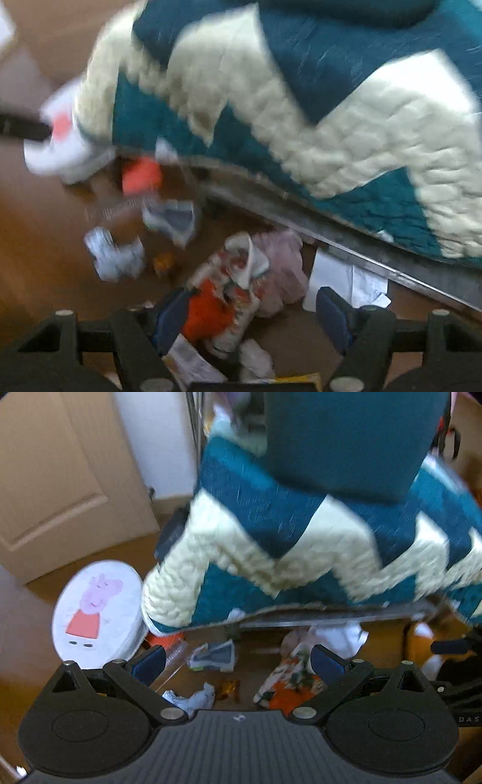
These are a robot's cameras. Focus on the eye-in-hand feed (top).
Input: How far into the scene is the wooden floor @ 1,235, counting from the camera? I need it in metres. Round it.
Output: The depth is 0.69 m.
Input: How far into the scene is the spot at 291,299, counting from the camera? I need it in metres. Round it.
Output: The depth is 0.45 m.
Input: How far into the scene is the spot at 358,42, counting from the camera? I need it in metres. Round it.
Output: The depth is 0.19 m.
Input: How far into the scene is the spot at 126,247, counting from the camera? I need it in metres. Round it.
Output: The depth is 0.59 m.
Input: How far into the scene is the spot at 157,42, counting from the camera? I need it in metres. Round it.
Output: The depth is 0.25 m.
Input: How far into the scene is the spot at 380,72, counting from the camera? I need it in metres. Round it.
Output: The depth is 0.17 m.
